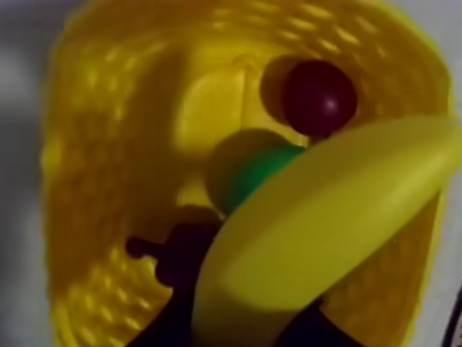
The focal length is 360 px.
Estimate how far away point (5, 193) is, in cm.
25.0
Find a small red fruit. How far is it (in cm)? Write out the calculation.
Position in the image: (319, 97)
Edge pixels: (289, 72), (343, 125)
Apparent size = √((343 - 289)² + (125 - 72)²) = 76 px
True size ≈ 4.4 cm
Distance = focal length · true size / apparent size = 360 · 4.4 / 76 = 20.8 cm
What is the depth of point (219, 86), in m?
0.224
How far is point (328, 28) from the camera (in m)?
0.173
